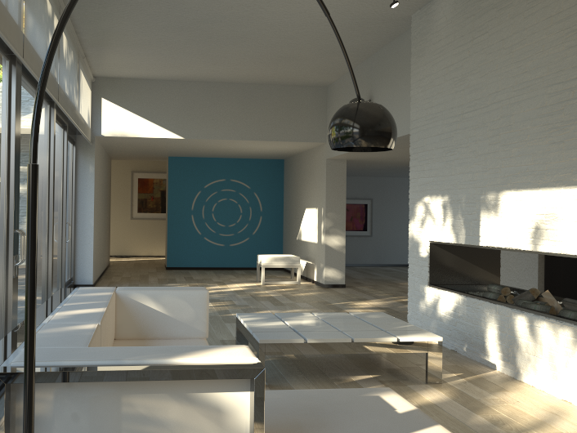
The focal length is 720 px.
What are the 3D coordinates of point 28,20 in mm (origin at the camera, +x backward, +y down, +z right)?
(-4860, -1336, -1776)

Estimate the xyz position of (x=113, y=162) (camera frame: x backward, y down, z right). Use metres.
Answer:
(-17.47, -1.30, -4.27)

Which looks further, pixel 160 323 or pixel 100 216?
pixel 100 216

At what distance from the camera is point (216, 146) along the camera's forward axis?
11.8m

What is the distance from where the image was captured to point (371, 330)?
5055mm

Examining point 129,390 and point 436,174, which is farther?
point 436,174

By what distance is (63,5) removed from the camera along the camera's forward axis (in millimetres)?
6586

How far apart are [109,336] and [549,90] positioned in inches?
122

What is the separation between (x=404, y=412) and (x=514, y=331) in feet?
8.47

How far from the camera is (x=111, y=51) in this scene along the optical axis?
8705 millimetres

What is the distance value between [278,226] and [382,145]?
37.7 ft

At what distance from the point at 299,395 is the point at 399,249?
1325cm

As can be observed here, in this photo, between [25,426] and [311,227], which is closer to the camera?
[25,426]

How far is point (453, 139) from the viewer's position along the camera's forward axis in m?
6.07

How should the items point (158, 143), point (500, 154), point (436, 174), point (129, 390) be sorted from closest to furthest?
point (129, 390) → point (500, 154) → point (436, 174) → point (158, 143)

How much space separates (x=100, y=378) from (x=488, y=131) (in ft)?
13.5

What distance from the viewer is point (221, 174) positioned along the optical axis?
46.4ft

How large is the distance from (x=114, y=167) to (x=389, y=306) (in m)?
10.4

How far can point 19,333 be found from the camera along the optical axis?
265 centimetres

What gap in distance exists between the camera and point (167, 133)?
10.5 metres

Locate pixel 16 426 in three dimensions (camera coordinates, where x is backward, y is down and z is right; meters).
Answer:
(-2.10, 0.62, -0.80)

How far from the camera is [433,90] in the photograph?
21.3 ft

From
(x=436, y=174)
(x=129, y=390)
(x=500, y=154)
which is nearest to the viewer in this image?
(x=129, y=390)
